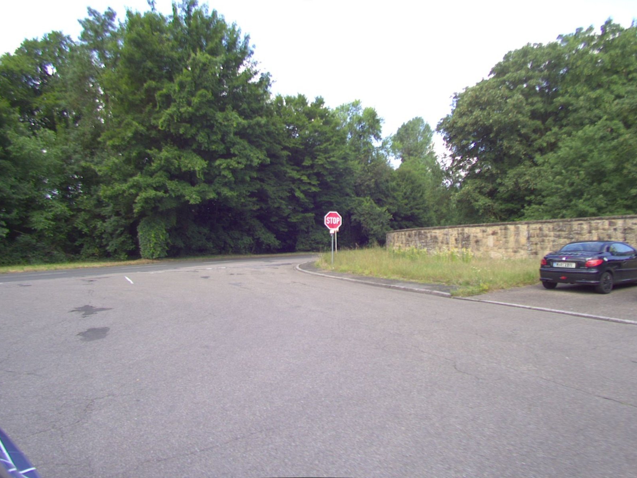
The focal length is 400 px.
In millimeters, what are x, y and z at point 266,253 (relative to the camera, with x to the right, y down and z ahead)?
(-5846, 1540, 44614)

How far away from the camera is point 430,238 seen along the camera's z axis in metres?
25.1

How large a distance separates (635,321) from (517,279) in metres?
5.30

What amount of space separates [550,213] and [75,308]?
95.0 ft

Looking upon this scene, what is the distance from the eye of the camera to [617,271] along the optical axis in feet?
35.7

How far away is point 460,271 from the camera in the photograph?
13342 mm

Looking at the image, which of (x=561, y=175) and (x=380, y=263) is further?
(x=561, y=175)

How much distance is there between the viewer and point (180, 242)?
1230 inches

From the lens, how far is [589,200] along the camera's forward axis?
2745cm

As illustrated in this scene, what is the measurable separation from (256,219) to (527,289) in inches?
1302

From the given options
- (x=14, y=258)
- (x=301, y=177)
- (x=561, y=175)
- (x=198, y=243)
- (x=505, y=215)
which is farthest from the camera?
(x=301, y=177)

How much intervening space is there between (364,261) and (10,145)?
25.5 metres

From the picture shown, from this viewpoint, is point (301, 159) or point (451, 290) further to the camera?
point (301, 159)

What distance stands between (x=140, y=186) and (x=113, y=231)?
7158 mm

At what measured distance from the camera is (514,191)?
36.0 metres

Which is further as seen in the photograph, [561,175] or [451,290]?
[561,175]

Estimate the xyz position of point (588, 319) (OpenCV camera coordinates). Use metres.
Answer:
(5.03, 1.47, 7.53)

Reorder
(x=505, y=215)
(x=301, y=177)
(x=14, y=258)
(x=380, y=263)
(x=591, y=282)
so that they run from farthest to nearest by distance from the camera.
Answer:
(x=301, y=177) > (x=505, y=215) > (x=14, y=258) > (x=380, y=263) > (x=591, y=282)

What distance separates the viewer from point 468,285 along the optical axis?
1217cm

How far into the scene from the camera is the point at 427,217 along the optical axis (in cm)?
7518

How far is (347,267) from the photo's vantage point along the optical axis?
725 inches

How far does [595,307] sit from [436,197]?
3618 centimetres

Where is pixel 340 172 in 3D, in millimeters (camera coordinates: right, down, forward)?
(2296, -6691, 41278)
